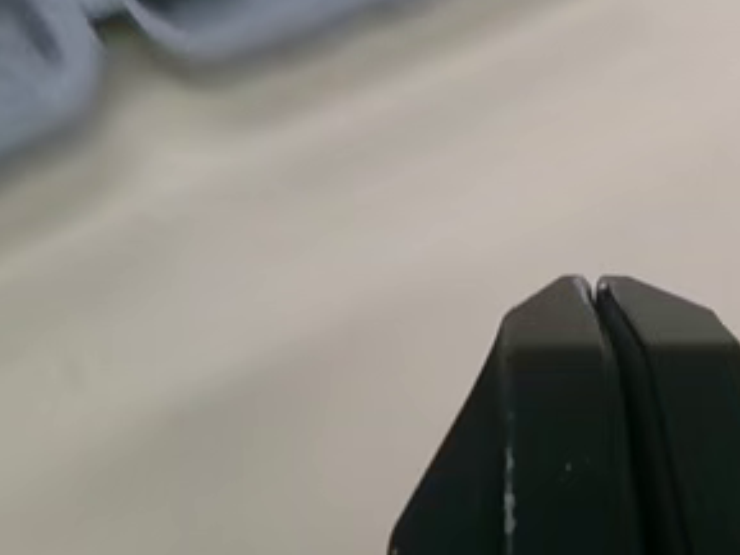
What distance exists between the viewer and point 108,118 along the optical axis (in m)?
0.208

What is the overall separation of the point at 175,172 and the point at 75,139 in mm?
21

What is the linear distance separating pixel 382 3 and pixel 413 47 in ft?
0.039

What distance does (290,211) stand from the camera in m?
0.207

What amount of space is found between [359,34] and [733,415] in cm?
16.8

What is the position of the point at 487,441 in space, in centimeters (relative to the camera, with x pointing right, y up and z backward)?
(0.8, -1.2, -7.1)

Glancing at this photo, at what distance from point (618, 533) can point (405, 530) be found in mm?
14

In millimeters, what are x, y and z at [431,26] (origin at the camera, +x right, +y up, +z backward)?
(14, 56, -223)

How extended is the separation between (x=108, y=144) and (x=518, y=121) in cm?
8.4

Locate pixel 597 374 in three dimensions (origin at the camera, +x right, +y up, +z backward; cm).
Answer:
(1.6, -0.7, -7.1)

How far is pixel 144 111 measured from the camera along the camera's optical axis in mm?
210

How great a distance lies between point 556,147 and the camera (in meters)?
0.217

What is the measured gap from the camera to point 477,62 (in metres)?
0.221

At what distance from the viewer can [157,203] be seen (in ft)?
0.668

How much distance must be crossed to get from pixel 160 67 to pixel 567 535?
0.174 m

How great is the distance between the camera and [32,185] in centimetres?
20.2

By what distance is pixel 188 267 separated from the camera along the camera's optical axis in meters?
0.201

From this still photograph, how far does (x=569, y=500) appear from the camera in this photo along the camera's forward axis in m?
0.062
